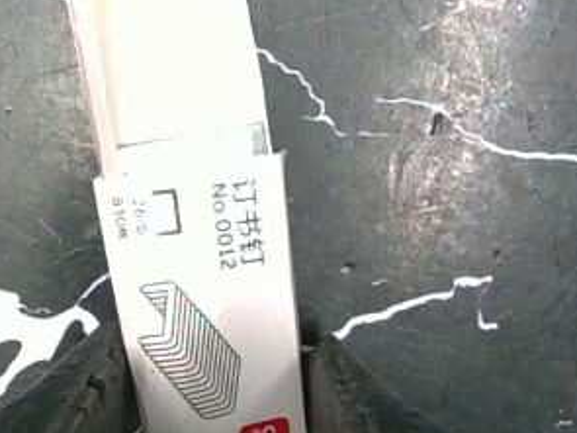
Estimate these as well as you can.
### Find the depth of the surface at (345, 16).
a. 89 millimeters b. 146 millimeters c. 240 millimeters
b. 146 millimeters

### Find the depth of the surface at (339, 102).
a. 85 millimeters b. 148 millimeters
b. 148 millimeters

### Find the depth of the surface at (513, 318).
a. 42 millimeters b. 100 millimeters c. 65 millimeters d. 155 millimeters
d. 155 millimeters

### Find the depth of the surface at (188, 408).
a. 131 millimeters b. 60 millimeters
a. 131 millimeters

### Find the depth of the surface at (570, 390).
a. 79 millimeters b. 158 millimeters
b. 158 millimeters

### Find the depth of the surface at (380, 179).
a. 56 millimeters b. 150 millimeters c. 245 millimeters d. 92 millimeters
b. 150 millimeters

